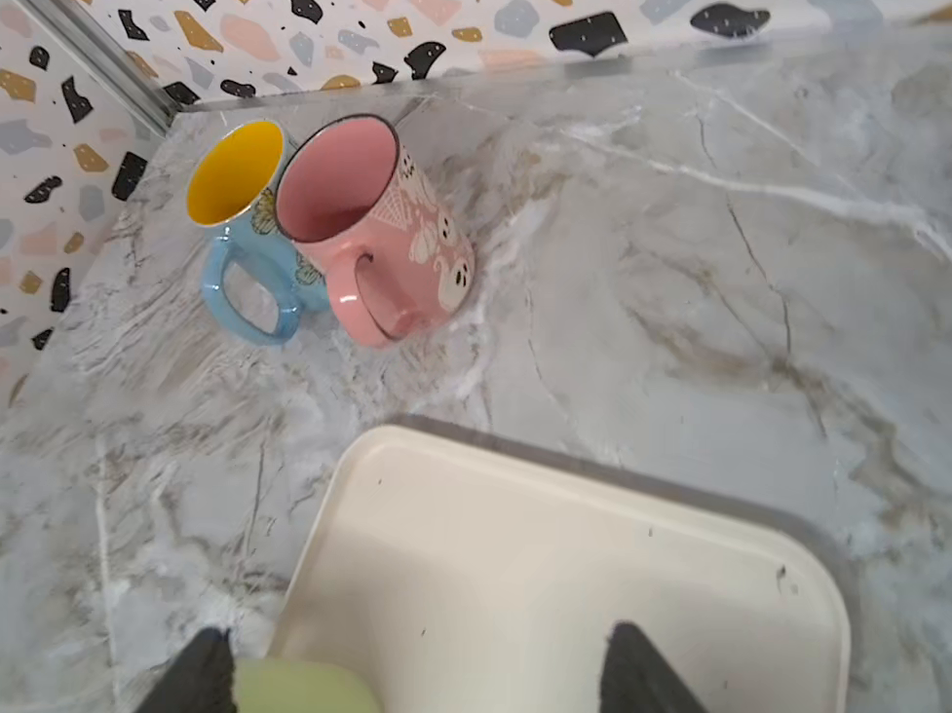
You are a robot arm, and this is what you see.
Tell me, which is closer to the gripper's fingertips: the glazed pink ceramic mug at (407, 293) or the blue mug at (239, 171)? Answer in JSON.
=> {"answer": "glazed pink ceramic mug"}
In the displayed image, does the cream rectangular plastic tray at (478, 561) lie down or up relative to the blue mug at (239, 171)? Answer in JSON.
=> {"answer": "down"}
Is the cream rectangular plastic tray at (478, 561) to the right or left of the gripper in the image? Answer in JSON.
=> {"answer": "right"}
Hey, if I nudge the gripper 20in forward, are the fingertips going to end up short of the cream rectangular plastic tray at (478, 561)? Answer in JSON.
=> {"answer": false}
